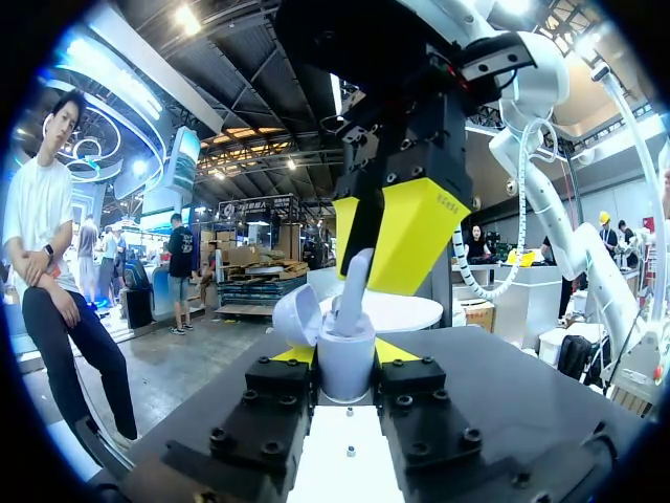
What distance is the open earbud case at column 344, row 375 from the camera at? Use m. Leave out the unit.
0.08
What distance is the point at column 456, row 305 from the camera at? Use m. Leave out the unit.
1.10
What distance is the point at column 243, row 282 from the camera at? Use m. Leave out the unit.
2.91
What distance is the point at column 171, row 166 from the camera at? Use m. Leave out the unit.
2.20
What distance is the point at column 432, row 239 from the camera at? Use m. Leave out the unit.
0.07
What distance is the point at column 330, row 170 from the camera at? Use m. Leave out the unit.
5.57
I'd like to know how much farther the point at column 185, row 148 is than the point at column 426, row 230 from where the camera is. Use m. Leave out the unit.
2.30
how far the point at column 330, row 170 from the open earbud case at column 344, row 375
Use m. Leave out the unit.
5.99
